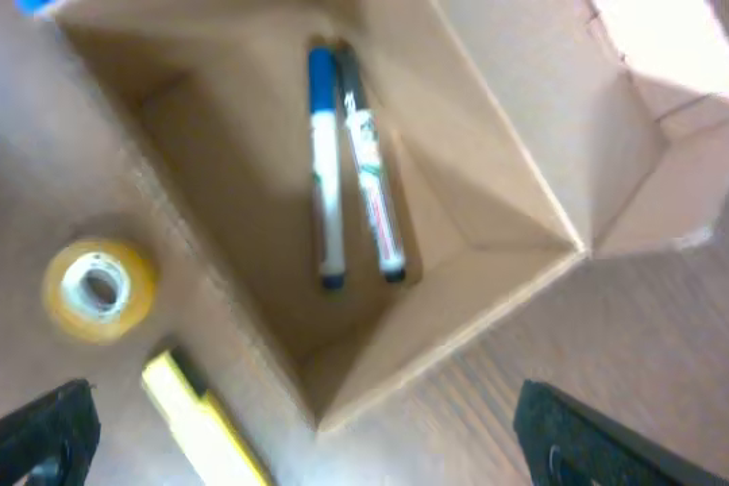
Query: After turning this image 90 degrees to the right, is the yellow tape roll at pixel (100, 277) in the bottom or top half?
1. top 2. bottom
Result: 1. top
Query: If the camera pans left, will the yellow tape roll at pixel (100, 277) drift toward the middle of the frame?
1. no 2. yes
Result: 2. yes
Query: If the yellow highlighter at pixel (213, 447) were slid right in the camera's view with the gripper held still, would the two get closer?
1. yes 2. no
Result: 1. yes
Query: If the robot grabbed at the view's centre and missed the yellow highlighter at pixel (213, 447), on which side of the yellow highlighter at pixel (213, 447) did that attempt land, left or right?
1. right 2. left
Result: 1. right
Query: Scanning this photo from bottom to top, which do you reach first, the yellow tape roll at pixel (100, 277) or the blue-capped white marker at pixel (321, 69)?
1. the yellow tape roll 2. the blue-capped white marker
Result: 1. the yellow tape roll
